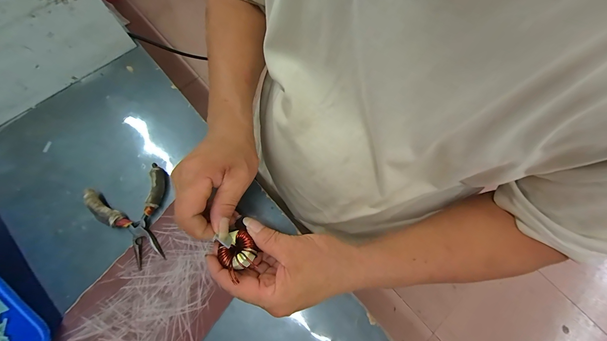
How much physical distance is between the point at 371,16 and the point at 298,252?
0.687 feet

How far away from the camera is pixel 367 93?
8.95 inches

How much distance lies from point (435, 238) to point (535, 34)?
0.203 meters

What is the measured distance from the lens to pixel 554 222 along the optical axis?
0.789ft

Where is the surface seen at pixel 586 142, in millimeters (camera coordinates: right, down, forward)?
(182, -18, 164)

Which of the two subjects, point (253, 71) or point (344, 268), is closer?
point (344, 268)

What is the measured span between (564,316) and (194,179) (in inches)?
63.50

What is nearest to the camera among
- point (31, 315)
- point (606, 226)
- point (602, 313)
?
point (606, 226)

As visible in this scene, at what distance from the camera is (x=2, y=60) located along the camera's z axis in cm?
31.1

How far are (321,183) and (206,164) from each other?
13.2 cm

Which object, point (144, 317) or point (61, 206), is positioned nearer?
point (144, 317)

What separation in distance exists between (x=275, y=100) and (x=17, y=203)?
1.165ft

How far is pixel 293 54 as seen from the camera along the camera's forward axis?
26.7cm

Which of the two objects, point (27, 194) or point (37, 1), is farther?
point (27, 194)

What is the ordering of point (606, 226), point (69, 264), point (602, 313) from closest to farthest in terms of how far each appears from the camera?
1. point (606, 226)
2. point (69, 264)
3. point (602, 313)

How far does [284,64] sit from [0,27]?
325mm

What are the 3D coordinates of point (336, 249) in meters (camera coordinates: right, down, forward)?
(0.033, 0.080, 0.258)

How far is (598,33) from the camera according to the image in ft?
0.408

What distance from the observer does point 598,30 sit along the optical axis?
0.123 metres

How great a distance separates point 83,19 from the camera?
0.334 metres

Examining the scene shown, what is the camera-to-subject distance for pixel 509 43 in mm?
146

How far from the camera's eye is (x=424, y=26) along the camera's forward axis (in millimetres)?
165

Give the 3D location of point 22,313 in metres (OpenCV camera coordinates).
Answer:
(-0.306, 0.156, 0.278)
